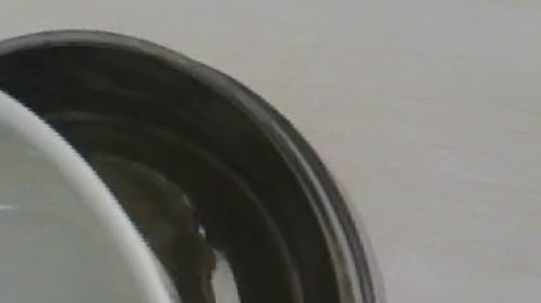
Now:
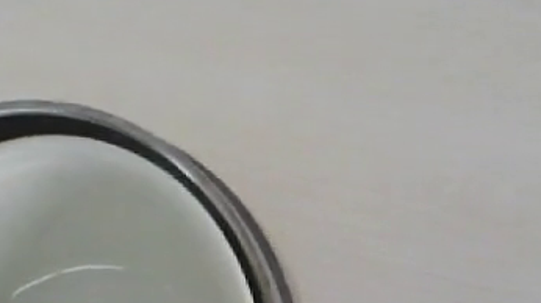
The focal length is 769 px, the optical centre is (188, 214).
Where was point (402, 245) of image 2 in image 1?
[473, 157]
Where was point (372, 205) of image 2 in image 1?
[436, 115]
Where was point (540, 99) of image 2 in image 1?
out of view
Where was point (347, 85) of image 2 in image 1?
out of view
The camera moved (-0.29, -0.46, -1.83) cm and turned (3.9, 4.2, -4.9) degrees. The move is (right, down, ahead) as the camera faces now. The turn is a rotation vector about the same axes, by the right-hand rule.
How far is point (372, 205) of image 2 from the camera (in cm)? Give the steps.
In image 1: (436, 115)
Lens distortion: small
Without the rotation = (436, 115) rotated by (-3.9, -4.2, 4.9) degrees = (379, 188)
Shift in y = 188 - 205 = -17 px
Pixels from centre = 188 - 214 = -26 px
Depth = (focal length * move down - pixels from centre * move ahead) / shift = (769 * (-0.46) - (-26) * (-1.83)) / (-17) = (-353.74 - 47.58) / (-17) = -401.32 / (-17) = 23.6 cm
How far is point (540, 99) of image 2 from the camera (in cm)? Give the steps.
In image 1: out of view, so can't triangulate
Estimated depth ≈ 23.1 cm
